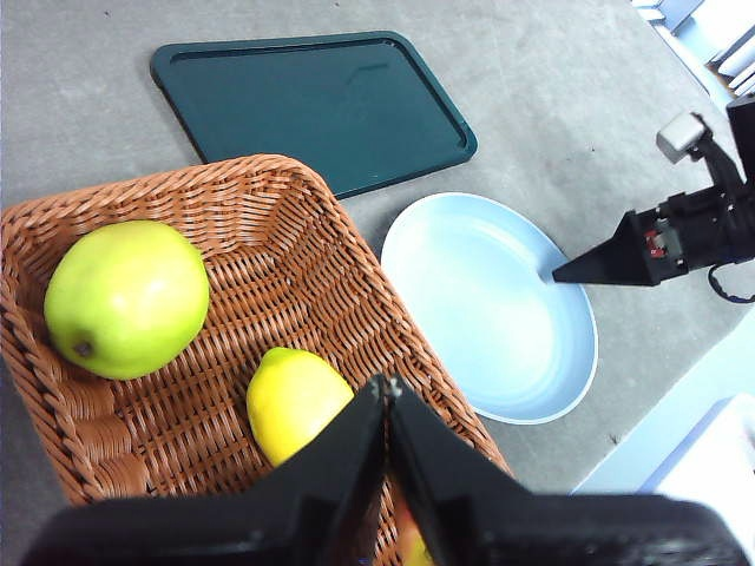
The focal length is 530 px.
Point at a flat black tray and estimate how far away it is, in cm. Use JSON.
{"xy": [313, 106], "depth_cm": 46.9}
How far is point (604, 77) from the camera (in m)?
0.74
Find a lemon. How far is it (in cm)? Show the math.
Location: (291, 402)
Edge pixels: (252, 433), (325, 360)
Span in the image = sqrt((325 - 252)^2 + (433 - 360)^2) = 103 px
True span ≈ 5.3 cm
Distance from the camera = focal length * true span / span in the image = 530 * 5.3 / 103 = 27.3 cm
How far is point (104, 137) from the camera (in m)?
0.38
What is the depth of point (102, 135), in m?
0.38
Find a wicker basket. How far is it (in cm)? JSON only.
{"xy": [343, 284], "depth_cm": 34.9}
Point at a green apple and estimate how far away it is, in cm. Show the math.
Location: (125, 298)
Edge pixels: (73, 245), (179, 351)
Span in the image = sqrt((179 - 73)^2 + (351 - 245)^2) = 150 px
True span ≈ 7.2 cm
Distance from the camera = focal length * true span / span in the image = 530 * 7.2 / 150 = 25.4 cm
